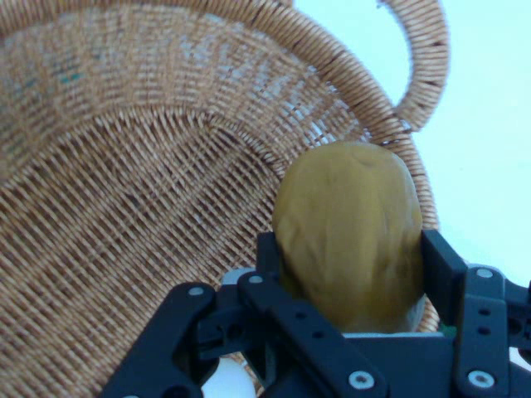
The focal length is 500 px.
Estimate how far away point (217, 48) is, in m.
0.294
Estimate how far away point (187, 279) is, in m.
0.289
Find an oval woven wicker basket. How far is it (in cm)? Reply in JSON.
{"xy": [125, 208], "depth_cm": 29.0}
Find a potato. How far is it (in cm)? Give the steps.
Position in the image: (348, 236)
Endpoints: (276, 240), (420, 235)
Size in pixels = √((420 - 276)² + (240 - 235)²) = 144 px
Physical size ≈ 5.1 cm
Distance = focal length · physical size / size in pixels = 500 · 5.1 / 144 = 17.7 cm
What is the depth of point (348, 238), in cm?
16.5
